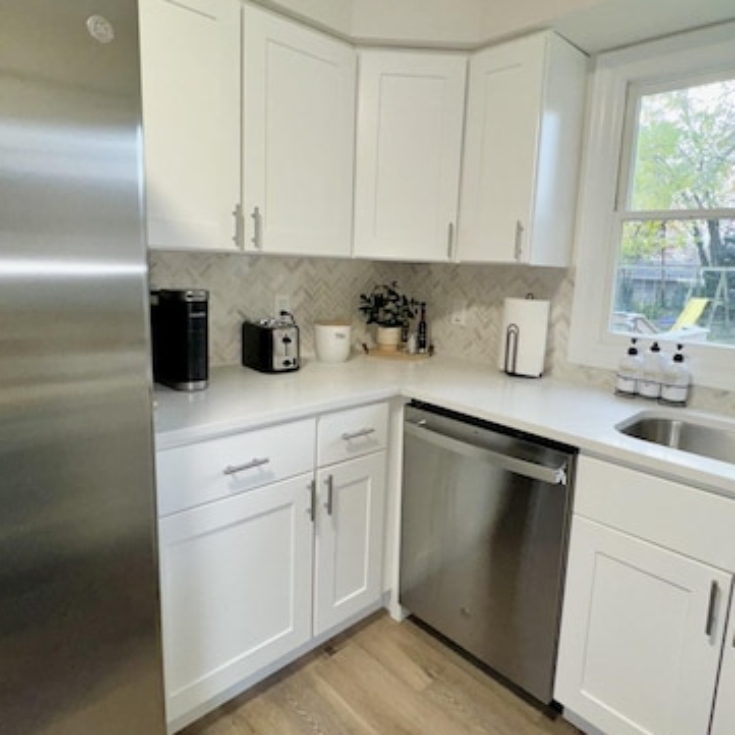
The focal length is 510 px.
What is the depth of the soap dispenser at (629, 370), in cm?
183.1
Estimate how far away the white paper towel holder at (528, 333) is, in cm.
205.1
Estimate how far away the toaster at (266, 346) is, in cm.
192.5
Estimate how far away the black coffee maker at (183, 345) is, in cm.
163.9
